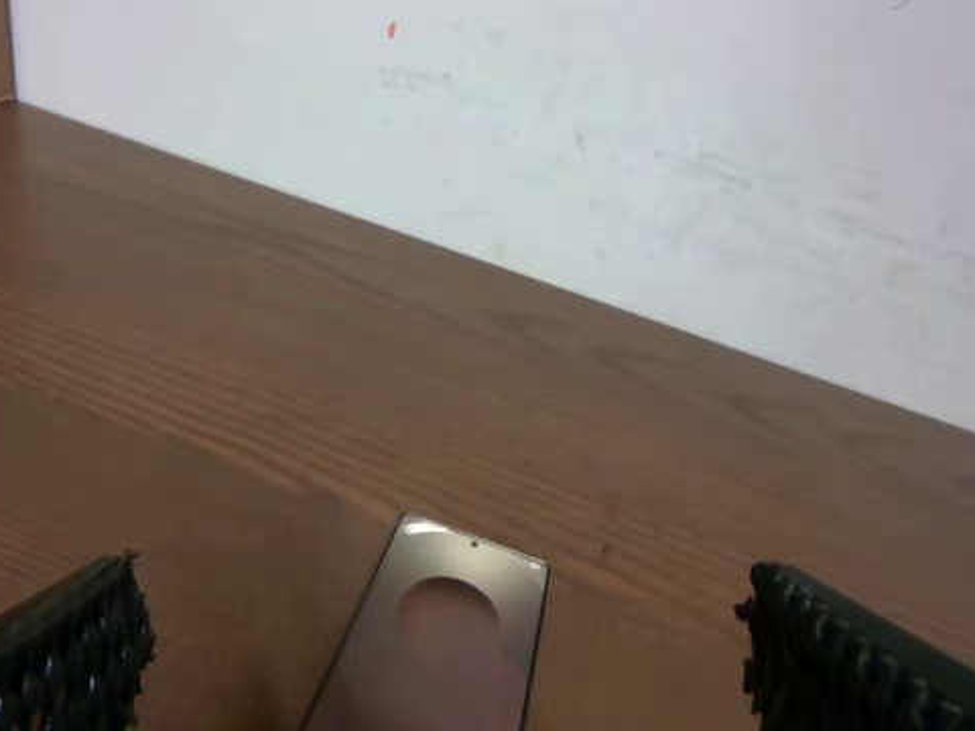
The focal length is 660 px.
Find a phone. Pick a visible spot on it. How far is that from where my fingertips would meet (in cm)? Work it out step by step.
Where the fingertips would meet: at (457, 599), depth ≈ 9.5 cm
Phone: at (433, 662), depth ≈ 26.2 cm
Forward = object depth − fingertip depth = 26.2 − 9.5 = 16.7 cm
Right of the fingertips ≈ -1.1 cm
Down from the fingertips ≈ 8.4 cm
Total distance = √(forward² + right² + down²) = √(16.7² + (-1.1)² + 8.4²) = 18.7 cm
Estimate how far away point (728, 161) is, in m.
0.536
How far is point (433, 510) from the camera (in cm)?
33.0
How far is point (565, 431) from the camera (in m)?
0.416
